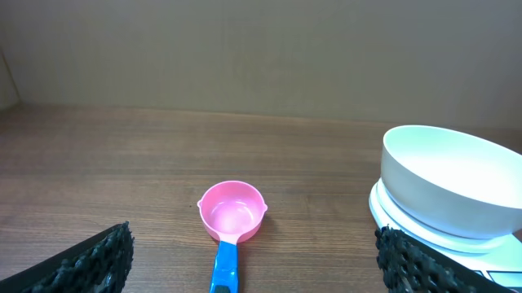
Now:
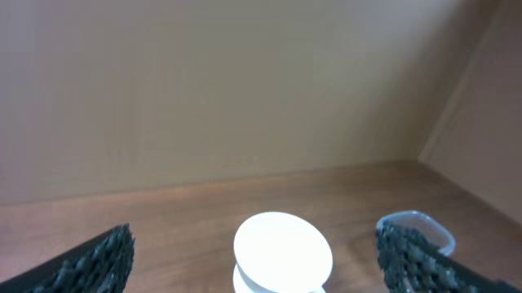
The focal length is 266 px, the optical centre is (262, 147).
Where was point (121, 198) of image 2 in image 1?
[242, 120]
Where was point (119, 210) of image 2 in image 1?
[239, 127]
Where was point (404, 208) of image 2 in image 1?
out of view
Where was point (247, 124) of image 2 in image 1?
[390, 51]
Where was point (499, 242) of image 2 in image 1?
out of view
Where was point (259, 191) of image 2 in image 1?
hidden
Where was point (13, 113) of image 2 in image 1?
[165, 14]
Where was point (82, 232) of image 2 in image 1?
[204, 137]
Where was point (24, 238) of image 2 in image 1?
[157, 132]
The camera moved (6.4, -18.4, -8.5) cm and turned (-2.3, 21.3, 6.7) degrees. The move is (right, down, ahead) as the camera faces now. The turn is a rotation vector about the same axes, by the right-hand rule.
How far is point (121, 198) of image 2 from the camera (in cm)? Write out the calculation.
Match in image 1: (242, 120)
Lens distortion: small
With the camera's turn undone = (242, 120) rotated by (2.3, -21.3, -6.7) degrees = (130, 115)
Parallax in y = 115 - 198 = -83 px
Pixels from centre = 115 - 147 = -32 px
Depth = (focal length × move down - pixels from centre × move ahead) / parallax = (266 × (-18.4) - (-32) × (-8.5)) / (-83) = (-4894.4 - 272) / (-83) = -5166.4 / (-83) = 62.2 cm
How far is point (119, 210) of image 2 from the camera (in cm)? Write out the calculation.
Match in image 1: (239, 127)
Lens distortion: small
With the camera's turn undone = (239, 127) rotated by (2.3, -21.3, -6.7) degrees = (128, 123)
Parallax in y = 123 - 210 = -87 px
Pixels from centre = 123 - 147 = -24 px
Depth = (focal length × move down - pixels from centre × move ahead) / parallax = (266 × (-18.4) - (-24) × (-8.5)) / (-87) = (-4894.4 - 204) / (-87) = -5098.4 / (-87) = 58.6 cm
